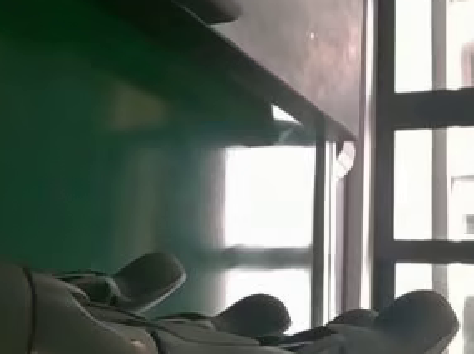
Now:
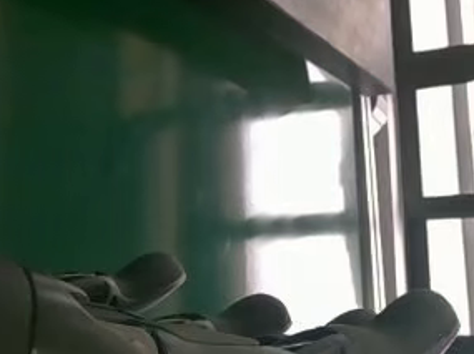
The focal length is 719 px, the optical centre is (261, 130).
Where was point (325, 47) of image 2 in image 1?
[285, 90]
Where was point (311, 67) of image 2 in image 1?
[274, 107]
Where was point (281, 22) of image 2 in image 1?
[240, 62]
